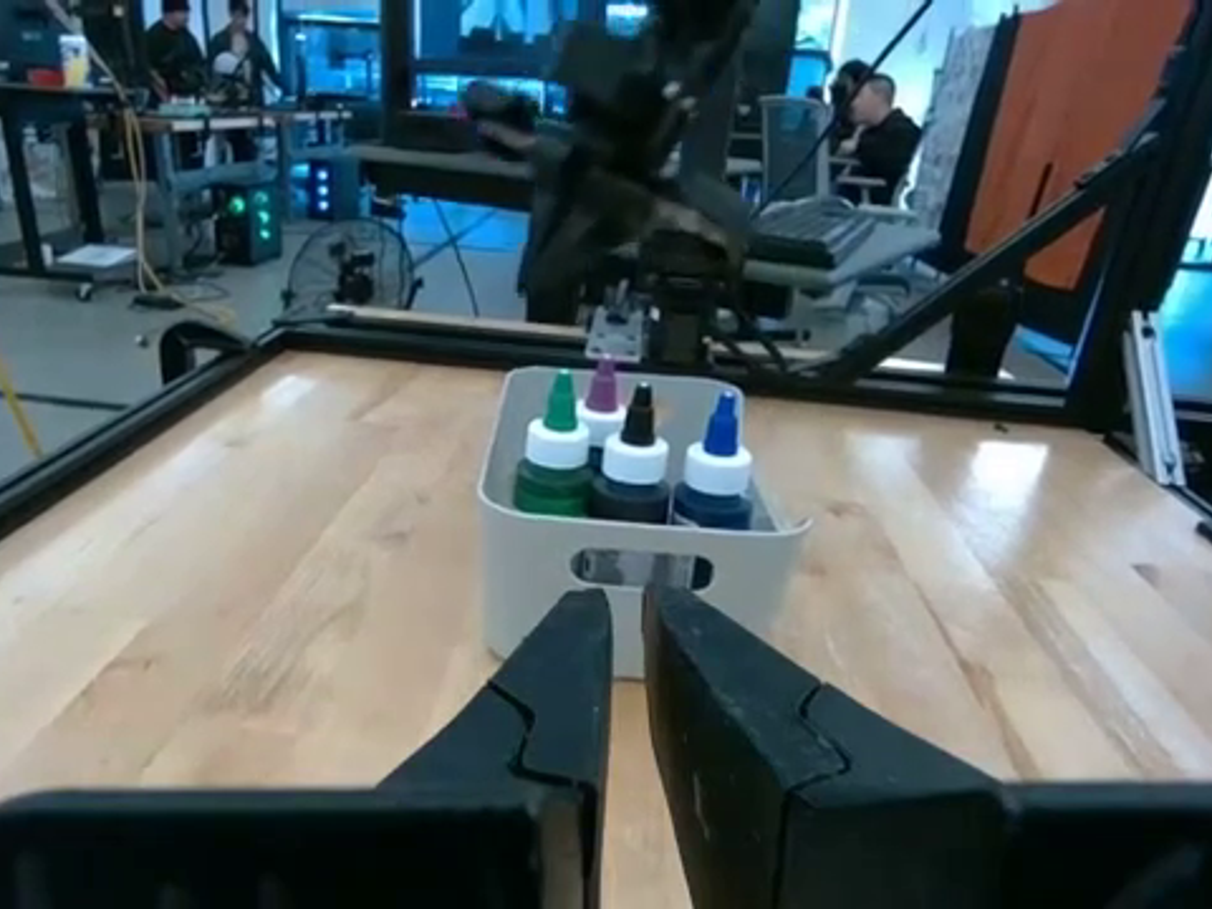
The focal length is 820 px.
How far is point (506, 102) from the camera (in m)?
0.463
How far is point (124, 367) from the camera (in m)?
3.193
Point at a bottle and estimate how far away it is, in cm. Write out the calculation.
Position in the image: (551, 470)
Edge pixels: (525, 440), (586, 447)
Span in the image = √((586 - 525)² + (447 - 440)²) = 61 px
True span ≈ 2.7 cm
Distance = focal length · true span / span in the image = 820 · 2.7 / 61 = 36.3 cm
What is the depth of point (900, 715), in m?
0.354
